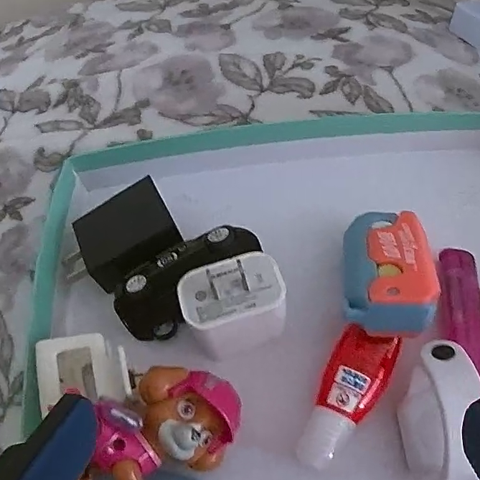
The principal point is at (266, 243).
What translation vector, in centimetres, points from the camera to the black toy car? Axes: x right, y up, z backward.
-5.1, -1.0, -19.3
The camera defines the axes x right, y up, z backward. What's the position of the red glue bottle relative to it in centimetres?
3.1, -5.1, -17.6
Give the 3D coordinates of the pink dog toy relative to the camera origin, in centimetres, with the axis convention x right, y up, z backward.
-3.8, -6.1, -15.5
